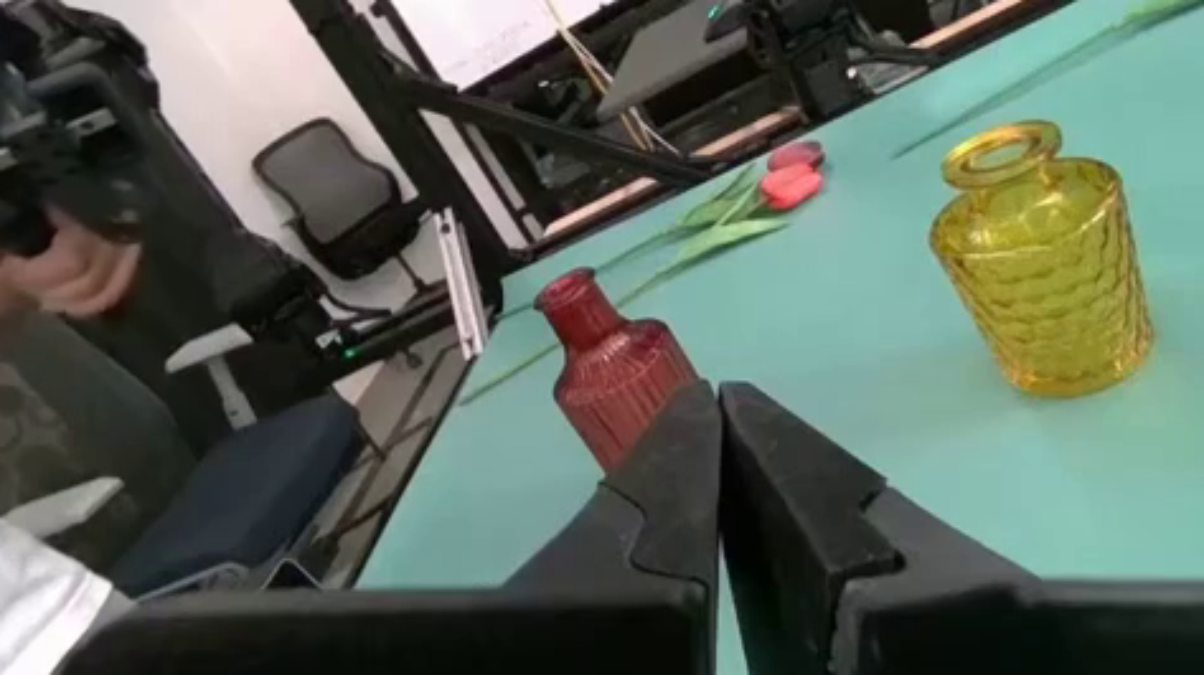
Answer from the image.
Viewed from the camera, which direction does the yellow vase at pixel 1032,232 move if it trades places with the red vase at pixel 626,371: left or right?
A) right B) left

B) left

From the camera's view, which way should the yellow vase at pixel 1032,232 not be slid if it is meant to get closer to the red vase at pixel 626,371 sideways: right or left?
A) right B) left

A) right

